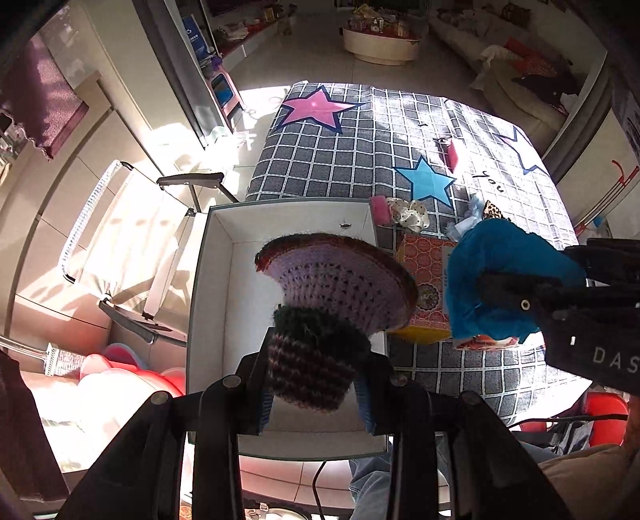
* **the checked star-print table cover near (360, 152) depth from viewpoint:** 44 centimeters.
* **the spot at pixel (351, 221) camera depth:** 33 centimeters.
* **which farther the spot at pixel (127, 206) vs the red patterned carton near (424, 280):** The spot at pixel (127, 206).
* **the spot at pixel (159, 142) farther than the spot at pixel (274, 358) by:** 82 centimeters.
